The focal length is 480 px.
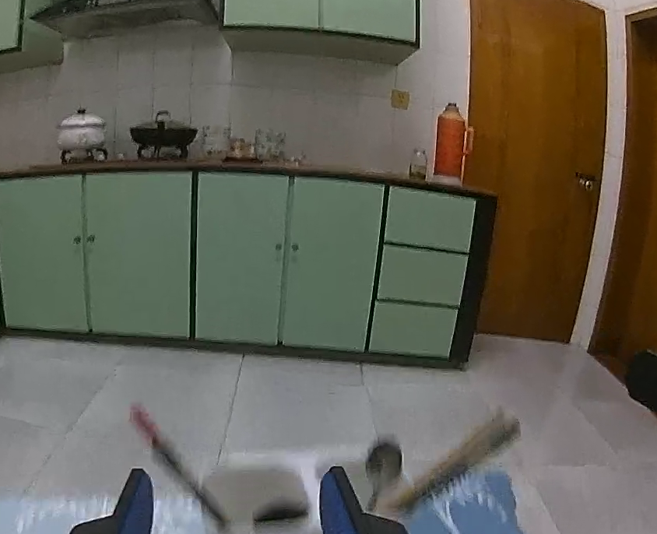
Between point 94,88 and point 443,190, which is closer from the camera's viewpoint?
point 443,190

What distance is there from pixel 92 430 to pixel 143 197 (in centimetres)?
92.9

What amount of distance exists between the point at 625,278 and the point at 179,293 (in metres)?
2.44

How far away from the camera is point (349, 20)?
1.76 meters

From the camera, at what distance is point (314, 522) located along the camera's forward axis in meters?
0.27

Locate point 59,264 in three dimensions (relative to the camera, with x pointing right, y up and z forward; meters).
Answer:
(-1.133, 0.047, 1.811)

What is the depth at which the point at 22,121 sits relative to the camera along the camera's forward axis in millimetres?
2131

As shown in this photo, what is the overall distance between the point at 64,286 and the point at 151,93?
1.06 metres

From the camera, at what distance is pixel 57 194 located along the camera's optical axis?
5.711ft

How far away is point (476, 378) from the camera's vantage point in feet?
6.58

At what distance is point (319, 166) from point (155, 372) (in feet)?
3.43

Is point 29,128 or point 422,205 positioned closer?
point 422,205

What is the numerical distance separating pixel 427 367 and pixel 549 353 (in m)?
0.91

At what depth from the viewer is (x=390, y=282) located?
6.333 ft

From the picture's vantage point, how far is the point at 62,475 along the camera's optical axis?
1.06m

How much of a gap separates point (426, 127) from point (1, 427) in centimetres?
226.1

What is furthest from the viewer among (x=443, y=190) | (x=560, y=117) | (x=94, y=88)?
(x=560, y=117)

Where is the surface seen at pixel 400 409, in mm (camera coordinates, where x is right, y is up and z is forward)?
(272, -503, 1673)

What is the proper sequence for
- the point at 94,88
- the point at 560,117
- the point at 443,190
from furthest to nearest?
the point at 560,117 → the point at 94,88 → the point at 443,190

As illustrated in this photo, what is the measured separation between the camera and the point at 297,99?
225.5 cm

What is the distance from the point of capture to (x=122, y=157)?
2233 mm

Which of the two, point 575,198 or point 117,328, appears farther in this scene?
point 575,198

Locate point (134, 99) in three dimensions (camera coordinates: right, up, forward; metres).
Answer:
(-0.928, 0.888, 2.179)
